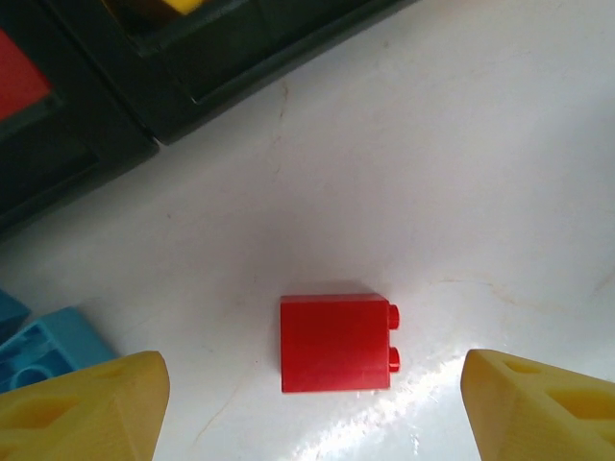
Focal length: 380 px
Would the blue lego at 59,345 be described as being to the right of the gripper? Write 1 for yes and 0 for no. 0
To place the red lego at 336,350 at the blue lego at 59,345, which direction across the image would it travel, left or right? Left
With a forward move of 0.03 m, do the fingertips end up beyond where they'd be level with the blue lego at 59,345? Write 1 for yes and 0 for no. 1
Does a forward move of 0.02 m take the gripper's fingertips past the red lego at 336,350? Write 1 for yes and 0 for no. 0
